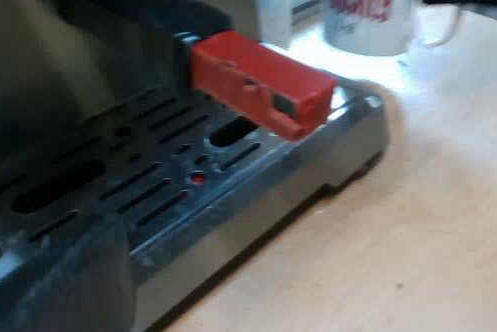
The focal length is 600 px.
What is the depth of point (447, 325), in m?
0.343
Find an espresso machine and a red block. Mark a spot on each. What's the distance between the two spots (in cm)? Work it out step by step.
Espresso machine: at (99, 64), depth ≈ 39.7 cm
Red block: at (263, 84), depth ≈ 17.9 cm
Gap across the image ≈ 12.5 cm
Depth gap = 39.7 - 17.9 = 21.8 cm
Total distance = sqrt(gap across the image^2 + depth gap^2) = sqrt(12.5^2 + 21.8^2) = 25.1 cm
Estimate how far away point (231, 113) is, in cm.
41.3
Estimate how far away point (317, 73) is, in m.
0.184
